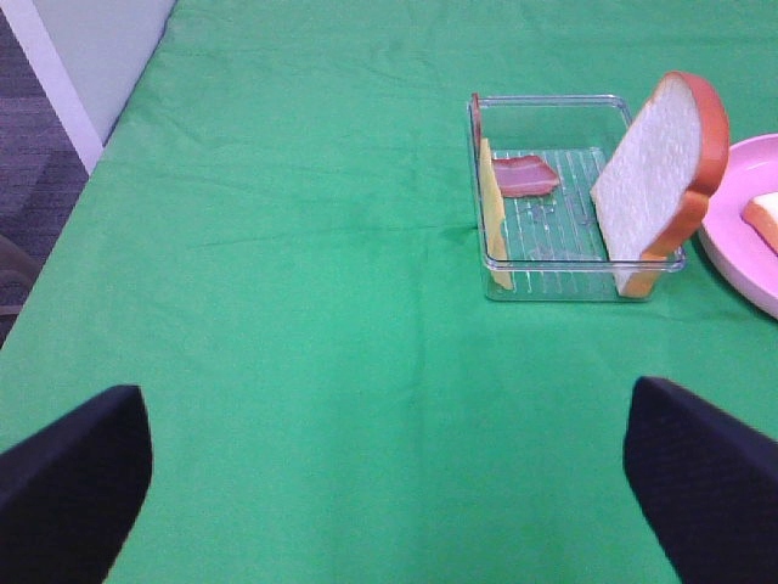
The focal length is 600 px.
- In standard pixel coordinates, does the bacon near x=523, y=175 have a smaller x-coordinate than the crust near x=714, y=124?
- Yes
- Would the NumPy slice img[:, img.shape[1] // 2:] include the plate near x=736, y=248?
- Yes
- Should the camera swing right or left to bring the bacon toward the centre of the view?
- Right
